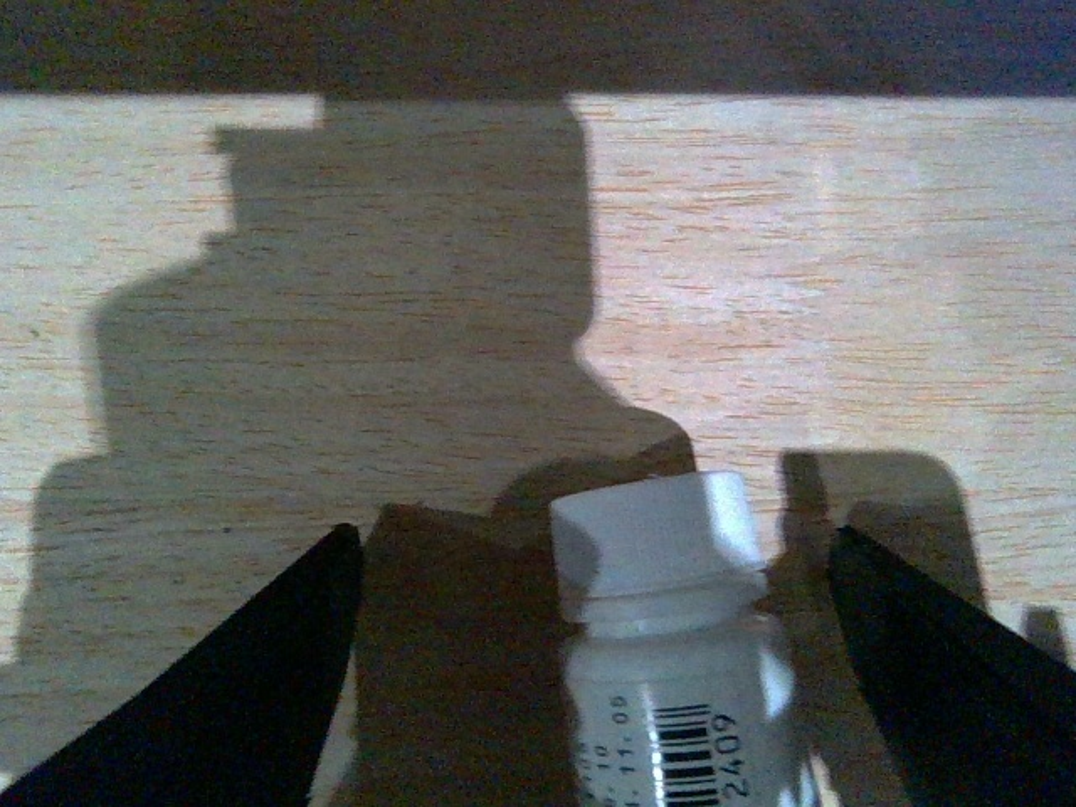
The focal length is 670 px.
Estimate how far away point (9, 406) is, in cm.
10.8
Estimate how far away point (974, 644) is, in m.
0.076
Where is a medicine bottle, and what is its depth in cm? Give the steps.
Pixel: (673, 673)
Opposite edges: (565, 663), (783, 635)
Apparent size = sqrt((783 - 565)**2 + (663 - 635)**2) = 220 px
Real size ~ 2.9 cm
Distance from the camera = focal length * real size / apparent size = 670 * 2.9 / 220 = 8.8 cm
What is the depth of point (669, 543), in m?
0.085
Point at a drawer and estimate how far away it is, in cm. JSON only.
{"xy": [505, 254], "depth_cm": 11.5}
